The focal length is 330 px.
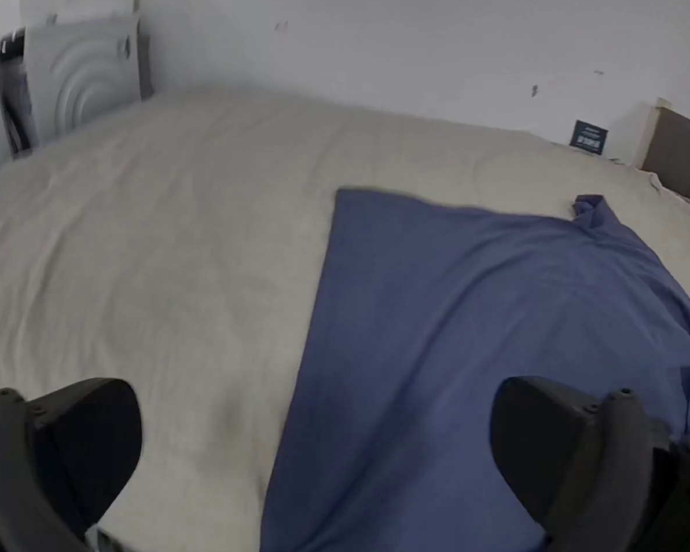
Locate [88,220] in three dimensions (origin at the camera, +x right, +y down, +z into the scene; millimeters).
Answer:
(-379, -68, 383)

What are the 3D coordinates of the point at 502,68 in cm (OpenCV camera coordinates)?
(59.0, -71.7, 93.6)

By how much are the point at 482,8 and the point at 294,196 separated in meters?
1.013

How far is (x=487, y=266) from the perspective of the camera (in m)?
0.417

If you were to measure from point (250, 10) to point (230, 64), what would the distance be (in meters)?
0.237

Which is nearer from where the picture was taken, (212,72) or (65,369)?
(65,369)

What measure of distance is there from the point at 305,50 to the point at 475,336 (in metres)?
1.136

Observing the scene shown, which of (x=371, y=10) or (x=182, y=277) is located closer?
(x=182, y=277)

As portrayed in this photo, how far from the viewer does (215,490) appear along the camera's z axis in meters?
0.198

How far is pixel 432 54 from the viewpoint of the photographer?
0.947 metres

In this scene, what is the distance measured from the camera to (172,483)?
19.4 centimetres

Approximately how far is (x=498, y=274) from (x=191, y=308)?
1.220 ft

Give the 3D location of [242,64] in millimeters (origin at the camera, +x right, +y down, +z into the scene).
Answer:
(-391, -814, 1045)

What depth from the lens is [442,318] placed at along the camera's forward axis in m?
0.346

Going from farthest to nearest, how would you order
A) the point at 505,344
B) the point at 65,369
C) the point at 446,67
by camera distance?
the point at 446,67 > the point at 505,344 > the point at 65,369

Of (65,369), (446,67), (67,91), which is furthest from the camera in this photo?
(446,67)

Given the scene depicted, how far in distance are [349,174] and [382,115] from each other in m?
0.514

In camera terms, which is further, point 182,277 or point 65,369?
point 182,277

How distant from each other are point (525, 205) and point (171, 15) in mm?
1445

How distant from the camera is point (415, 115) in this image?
1.100 m

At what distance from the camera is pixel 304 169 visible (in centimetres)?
56.6

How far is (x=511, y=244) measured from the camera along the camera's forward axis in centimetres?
46.0

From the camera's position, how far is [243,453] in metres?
0.222
